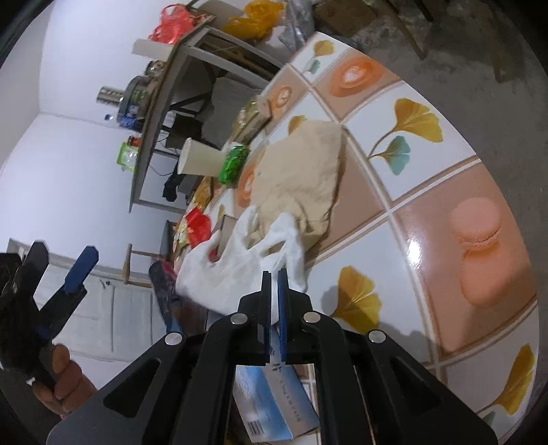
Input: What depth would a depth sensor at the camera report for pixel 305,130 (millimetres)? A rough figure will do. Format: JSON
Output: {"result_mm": 208}
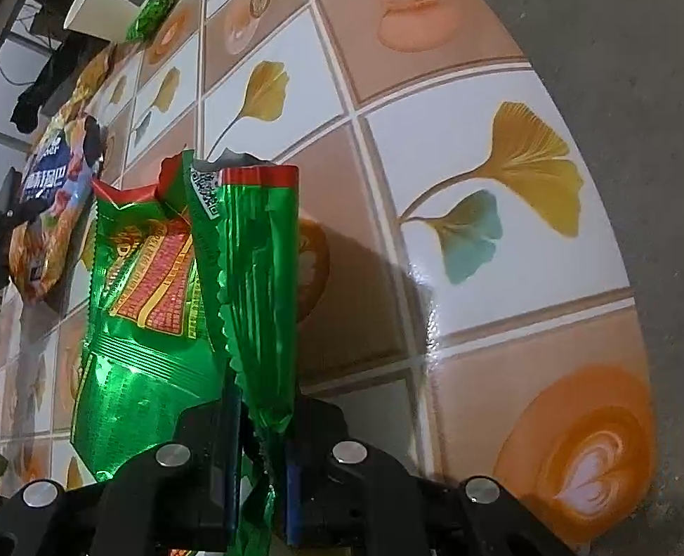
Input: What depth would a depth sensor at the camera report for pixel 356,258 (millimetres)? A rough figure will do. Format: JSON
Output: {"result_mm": 151}
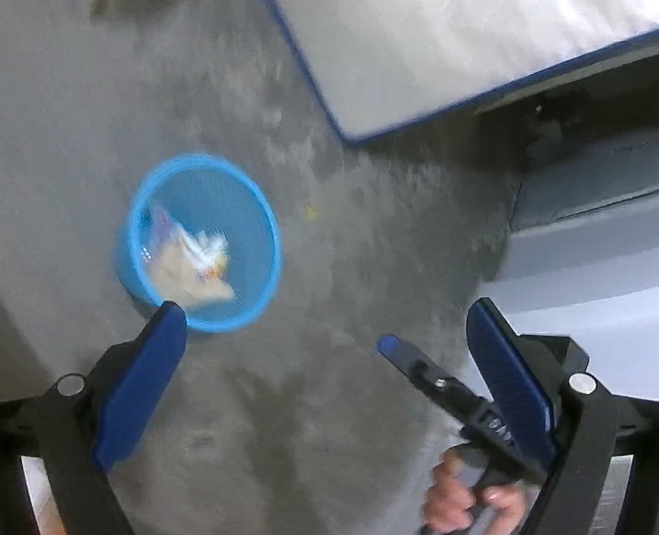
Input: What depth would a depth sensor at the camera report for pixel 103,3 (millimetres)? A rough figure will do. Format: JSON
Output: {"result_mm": 565}
